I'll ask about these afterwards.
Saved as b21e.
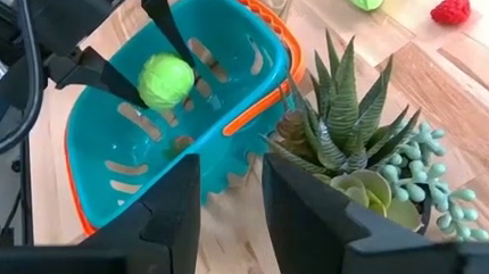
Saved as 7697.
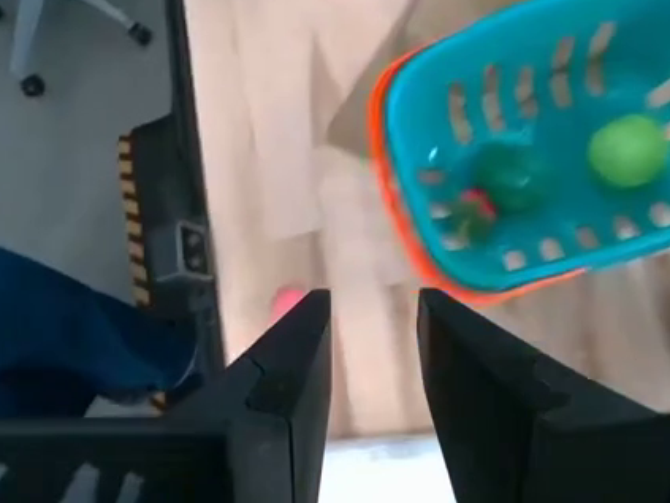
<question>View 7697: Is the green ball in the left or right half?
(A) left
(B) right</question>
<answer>B</answer>
